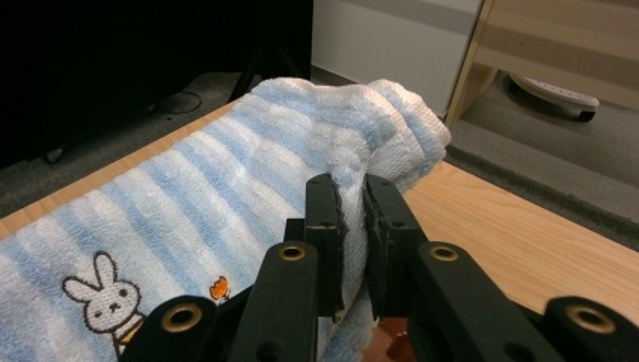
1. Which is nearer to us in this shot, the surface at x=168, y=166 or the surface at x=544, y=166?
surface at x=168, y=166
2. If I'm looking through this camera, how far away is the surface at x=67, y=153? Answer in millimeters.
1299
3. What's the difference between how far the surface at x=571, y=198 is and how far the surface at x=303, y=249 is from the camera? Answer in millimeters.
1074
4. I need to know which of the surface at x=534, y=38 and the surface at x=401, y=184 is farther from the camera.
surface at x=534, y=38
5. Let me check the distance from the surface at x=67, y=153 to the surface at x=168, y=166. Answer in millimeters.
1489
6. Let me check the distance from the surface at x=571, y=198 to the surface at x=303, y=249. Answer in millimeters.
1399
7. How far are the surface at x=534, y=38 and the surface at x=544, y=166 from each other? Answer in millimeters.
481
